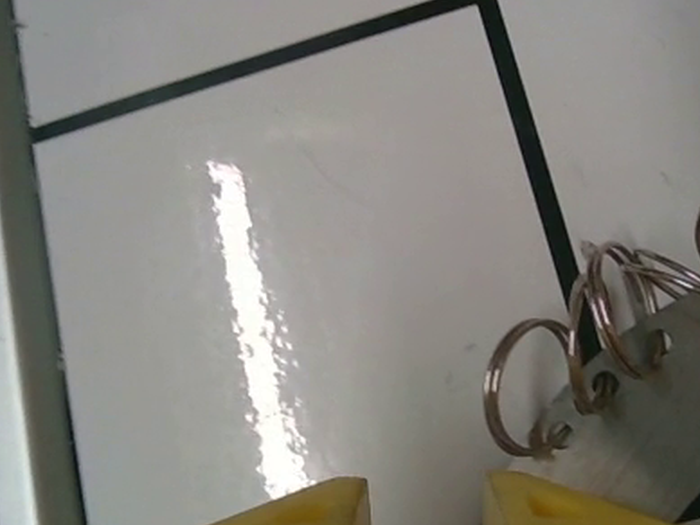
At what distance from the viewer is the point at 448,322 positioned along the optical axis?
0.127m

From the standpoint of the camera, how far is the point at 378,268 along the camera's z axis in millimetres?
132

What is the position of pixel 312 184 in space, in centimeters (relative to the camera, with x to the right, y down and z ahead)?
(-0.7, -1.5, 13.7)

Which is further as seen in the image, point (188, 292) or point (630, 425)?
point (188, 292)

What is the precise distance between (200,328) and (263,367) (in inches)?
0.59

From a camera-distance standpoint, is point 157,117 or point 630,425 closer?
point 630,425

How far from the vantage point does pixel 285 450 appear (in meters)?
0.131

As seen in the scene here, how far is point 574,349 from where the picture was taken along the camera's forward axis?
120 mm

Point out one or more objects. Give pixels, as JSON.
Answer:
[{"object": "loose little split rings", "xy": [546, 387]}]

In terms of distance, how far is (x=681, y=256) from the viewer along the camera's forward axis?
0.119 meters

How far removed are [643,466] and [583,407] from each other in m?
0.013

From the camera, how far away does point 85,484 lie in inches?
5.50

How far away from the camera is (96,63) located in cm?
15.3

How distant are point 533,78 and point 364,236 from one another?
0.142 feet

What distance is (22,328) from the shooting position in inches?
5.82

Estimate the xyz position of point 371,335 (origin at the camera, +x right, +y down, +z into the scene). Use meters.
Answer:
(0.004, 0.013, 0.130)

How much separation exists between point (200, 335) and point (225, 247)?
17 mm
